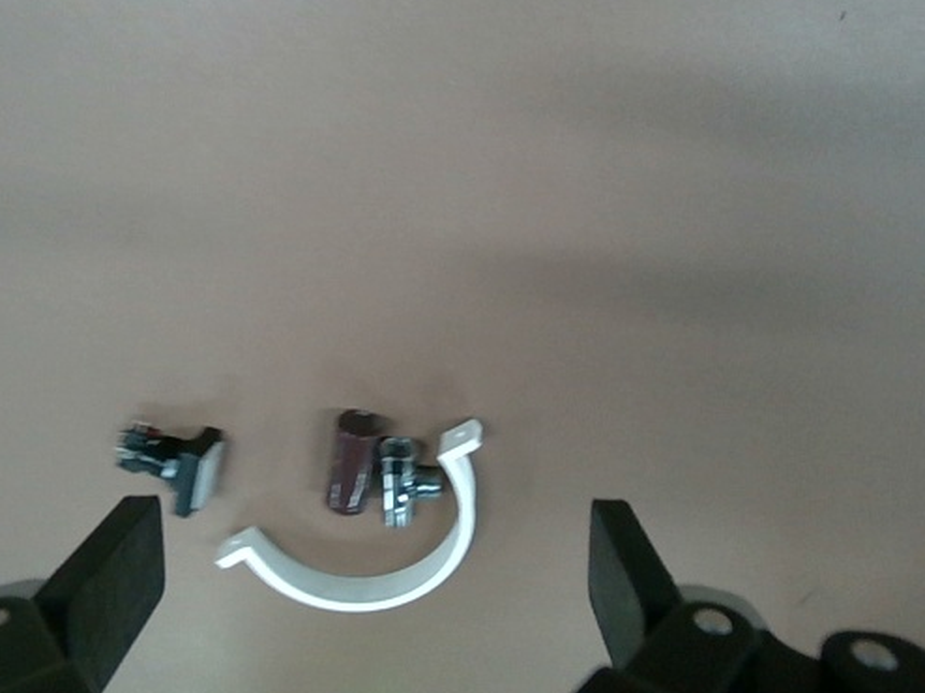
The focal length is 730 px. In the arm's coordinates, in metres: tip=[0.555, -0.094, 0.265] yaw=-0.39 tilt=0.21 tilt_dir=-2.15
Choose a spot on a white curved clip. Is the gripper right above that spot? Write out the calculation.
White curved clip: at (309, 585)
Going straight down, the gripper lands at: (421, 235)
Gap right in the image: about -0.082 m
Gap up in the image: about -0.246 m
Image right, in the arm's axes = (cos(yaw), sin(yaw)) = (cos(-0.39), sin(-0.39)) = (0.925, -0.380)
Image up, in the arm's axes = (-sin(yaw), cos(yaw)) = (0.380, 0.925)
Move = gap right * image right + gap up * image up = -0.082 * (0.925, -0.380) + (-0.246) * (0.380, 0.925) = (-0.169, -0.196) m
Goal = tip + move = (0.555, -0.094) + (-0.169, -0.196) = (0.386, -0.290) m
Length of the move = sqrt((-0.169)^2 + (-0.196)^2) = 0.259 m
Lined up (within 0.02 m)? 0.259 >= 0.02, so no
